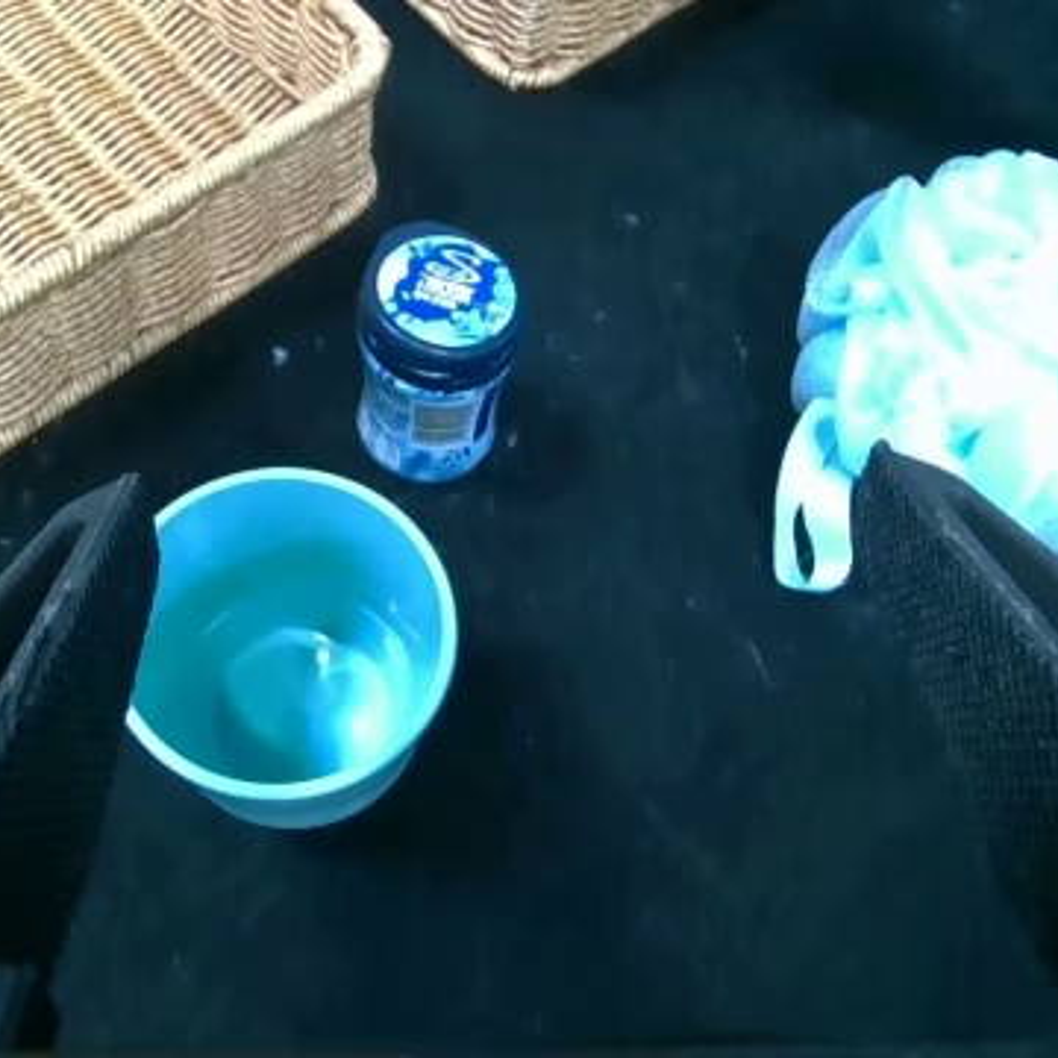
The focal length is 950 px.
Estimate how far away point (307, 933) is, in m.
0.27
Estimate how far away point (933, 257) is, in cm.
28.9
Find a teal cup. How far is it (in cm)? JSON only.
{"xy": [301, 650], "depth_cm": 30.0}
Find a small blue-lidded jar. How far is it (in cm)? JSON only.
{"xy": [436, 327], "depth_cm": 26.9}
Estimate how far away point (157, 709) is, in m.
0.26
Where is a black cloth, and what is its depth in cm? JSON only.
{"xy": [665, 862], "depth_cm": 28.8}
